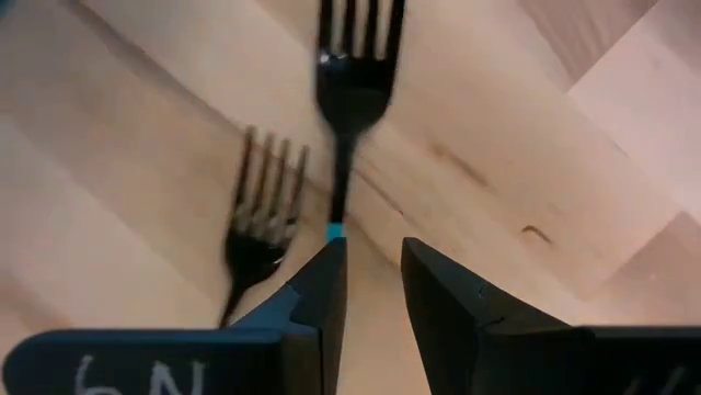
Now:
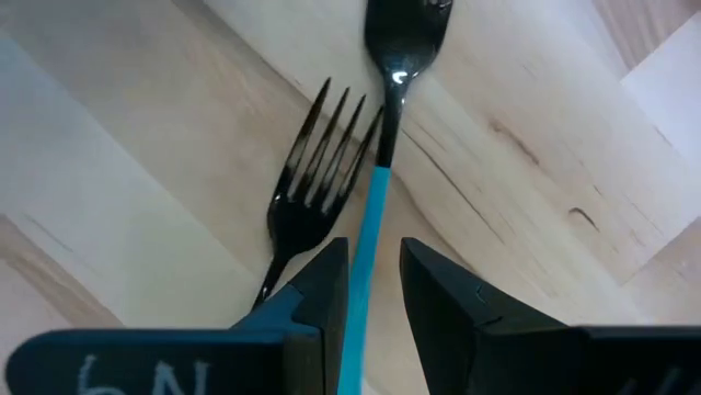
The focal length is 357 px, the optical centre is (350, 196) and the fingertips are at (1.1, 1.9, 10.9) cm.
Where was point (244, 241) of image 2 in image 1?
[204, 272]
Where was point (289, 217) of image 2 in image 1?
[245, 246]
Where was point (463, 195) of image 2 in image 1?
[411, 221]
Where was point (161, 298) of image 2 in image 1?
[133, 325]
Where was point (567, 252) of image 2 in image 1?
[524, 271]
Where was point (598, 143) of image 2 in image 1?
[548, 159]
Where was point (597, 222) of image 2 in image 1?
[554, 239]
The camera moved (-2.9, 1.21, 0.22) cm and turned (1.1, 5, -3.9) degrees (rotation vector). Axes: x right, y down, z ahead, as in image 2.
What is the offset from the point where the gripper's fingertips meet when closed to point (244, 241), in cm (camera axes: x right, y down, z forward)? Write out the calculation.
Same point in image 1: (204, 272)
Lens distortion: small
With the camera's turn undone = (204, 272) rotated by (-1.1, -5, 3.9) degrees = (160, 271)
Parallax in x = 160 - 244 = -84 px
Pixels from centre = 160 - 350 = -190 px
Depth = (focal length * move right - pixels from centre * move ahead) / parallax = (357 * (-2.9) - (-190) * 0.22) / (-84) = (-1035.3 - (-41.8)) / (-84) = -993.5 / (-84) = 11.8 cm
Right of the camera = (x - centre x) * depth / focal length = (244 - 350) * 11.8 / 357 = -3.5 cm
Down from the camera = (y - centre y) * depth / focal length = (241 - 196) * 11.8 / 357 = 1.5 cm
From the fingertips = (right, down, depth) - fingertips = (-3.5, 1.5, 11.8) - (1.1, 1.9, 10.9) = (-4.6, -0.4, 0.9) cm
Between the fingers? maybe
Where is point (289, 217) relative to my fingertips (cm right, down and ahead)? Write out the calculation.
Same point in image 1: (245, 246)
Lens distortion: small
With the camera's turn undone = (245, 246) rotated by (-1.1, -5, 3.9) degrees = (206, 246)
Parallax in x = 206 - 289 = -83 px
Pixels from centre = 206 - 350 = -144 px
Depth = (focal length * move right - pixels from centre * move ahead) / parallax = (357 * (-2.9) - (-144) * 0.22) / (-83) = (-1035.3 - (-31.68)) / (-83) = -1003.62 / (-83) = 12.1 cm
Right of the camera = (x - centre x) * depth / focal length = (289 - 350) * 12.1 / 357 = -2.1 cm
Down from the camera = (y - centre y) * depth / focal length = (217 - 196) * 12.1 / 357 = 0.7 cm
From the fingertips = (right, down, depth) - fingertips = (-2.1, 0.7, 12.1) - (1.1, 1.9, 10.9) = (-3.2, -1.2, 1.2) cm
Between the fingers? no
